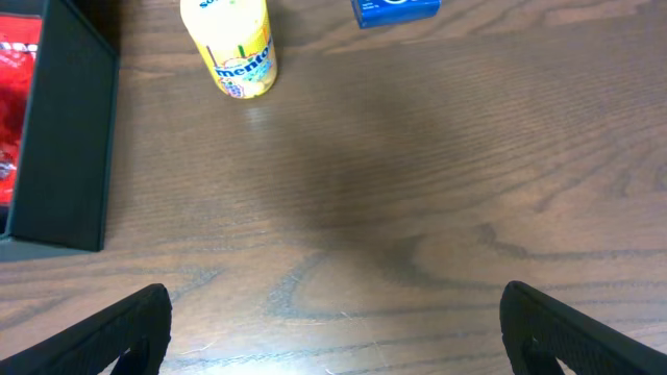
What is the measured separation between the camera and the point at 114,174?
0.907ft

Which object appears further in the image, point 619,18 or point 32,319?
point 619,18

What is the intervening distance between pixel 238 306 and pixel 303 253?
62 millimetres

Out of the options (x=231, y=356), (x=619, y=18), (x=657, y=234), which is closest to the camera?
(x=231, y=356)

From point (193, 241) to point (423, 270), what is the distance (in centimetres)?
18.0

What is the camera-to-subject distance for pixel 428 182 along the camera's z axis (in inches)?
11.07

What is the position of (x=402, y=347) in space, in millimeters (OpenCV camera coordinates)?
(53, 118, 245)

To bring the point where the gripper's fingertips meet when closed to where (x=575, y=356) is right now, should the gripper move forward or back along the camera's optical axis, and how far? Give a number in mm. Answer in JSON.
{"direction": "back", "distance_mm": 31}

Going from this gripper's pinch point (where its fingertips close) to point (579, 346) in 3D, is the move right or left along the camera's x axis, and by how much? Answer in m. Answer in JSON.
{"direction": "right", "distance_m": 0.047}

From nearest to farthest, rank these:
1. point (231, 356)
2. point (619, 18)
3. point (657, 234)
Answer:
point (231, 356) < point (657, 234) < point (619, 18)

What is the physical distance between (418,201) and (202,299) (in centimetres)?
18.4

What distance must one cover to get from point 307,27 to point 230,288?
0.802ft

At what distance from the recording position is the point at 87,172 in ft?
0.819

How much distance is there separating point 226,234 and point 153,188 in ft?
0.240

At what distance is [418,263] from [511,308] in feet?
0.583

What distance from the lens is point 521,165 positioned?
0.288 metres

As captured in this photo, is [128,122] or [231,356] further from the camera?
[128,122]

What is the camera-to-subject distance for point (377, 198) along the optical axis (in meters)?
0.276

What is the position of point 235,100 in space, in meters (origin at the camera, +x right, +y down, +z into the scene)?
(-0.084, -0.075, 0.298)

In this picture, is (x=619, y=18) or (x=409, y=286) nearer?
(x=409, y=286)

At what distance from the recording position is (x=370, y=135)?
292mm

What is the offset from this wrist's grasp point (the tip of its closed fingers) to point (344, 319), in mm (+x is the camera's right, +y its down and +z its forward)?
(11, 64, 155)

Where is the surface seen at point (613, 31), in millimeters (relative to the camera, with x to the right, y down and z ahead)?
(278, -151, 329)

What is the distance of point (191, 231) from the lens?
10.42 inches

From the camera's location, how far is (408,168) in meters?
0.284

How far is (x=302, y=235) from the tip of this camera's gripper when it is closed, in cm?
17.3

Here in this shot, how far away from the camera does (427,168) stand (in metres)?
0.285
